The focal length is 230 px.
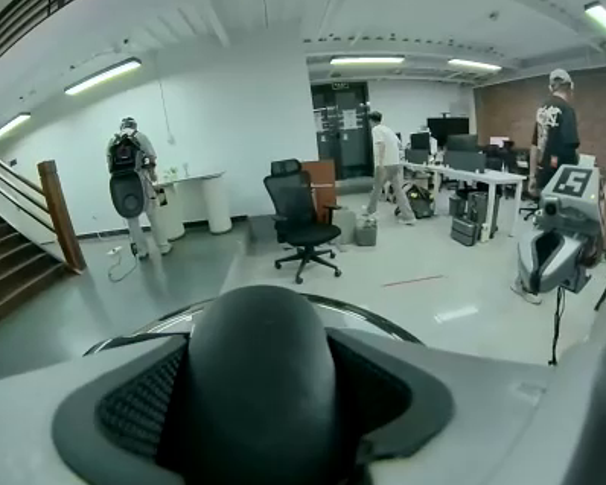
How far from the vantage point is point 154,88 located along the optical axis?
2.266 m

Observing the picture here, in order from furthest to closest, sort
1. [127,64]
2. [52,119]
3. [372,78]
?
[372,78], [52,119], [127,64]

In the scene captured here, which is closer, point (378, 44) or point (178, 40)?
point (178, 40)

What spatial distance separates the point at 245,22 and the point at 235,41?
0.988ft

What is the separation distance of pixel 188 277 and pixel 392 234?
2533 millimetres

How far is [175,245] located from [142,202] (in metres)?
0.745

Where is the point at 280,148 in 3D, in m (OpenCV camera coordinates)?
(-0.259, -1.250, 2.895)

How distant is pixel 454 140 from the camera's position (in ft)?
8.991

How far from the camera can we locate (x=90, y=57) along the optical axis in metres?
1.514

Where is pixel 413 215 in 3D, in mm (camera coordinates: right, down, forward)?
(1670, -390, 3438)

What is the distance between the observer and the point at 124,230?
9.681 ft

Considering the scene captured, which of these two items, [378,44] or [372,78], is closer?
[378,44]

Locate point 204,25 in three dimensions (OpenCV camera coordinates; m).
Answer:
(-1.010, -2.586, 1.867)

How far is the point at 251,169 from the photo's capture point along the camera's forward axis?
9.625 feet

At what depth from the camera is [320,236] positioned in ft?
6.785

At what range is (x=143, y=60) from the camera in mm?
2063

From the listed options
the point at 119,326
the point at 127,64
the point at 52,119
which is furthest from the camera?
the point at 52,119

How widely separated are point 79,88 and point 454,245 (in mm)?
5037

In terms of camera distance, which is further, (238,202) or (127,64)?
(238,202)

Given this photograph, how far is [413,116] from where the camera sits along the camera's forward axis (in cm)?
505.7

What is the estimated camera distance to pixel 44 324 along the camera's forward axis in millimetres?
995

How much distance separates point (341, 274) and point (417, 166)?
8.830 feet

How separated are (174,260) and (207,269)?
48.7 centimetres
